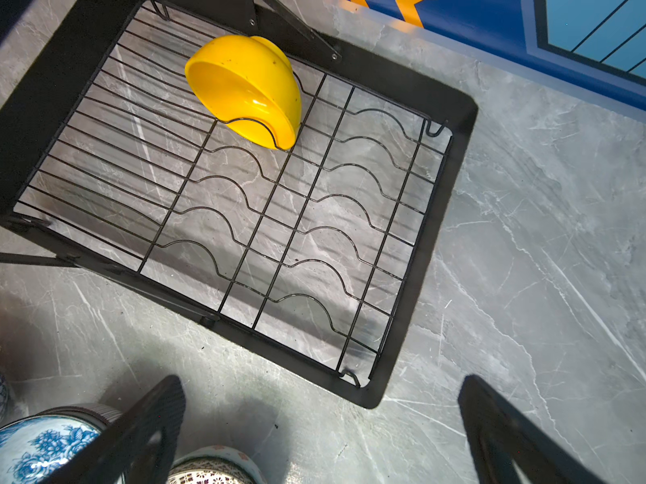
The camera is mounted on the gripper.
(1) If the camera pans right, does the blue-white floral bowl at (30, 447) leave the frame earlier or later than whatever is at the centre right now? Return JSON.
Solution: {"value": "earlier"}
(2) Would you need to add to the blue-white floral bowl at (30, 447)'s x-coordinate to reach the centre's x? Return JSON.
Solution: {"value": "yes"}
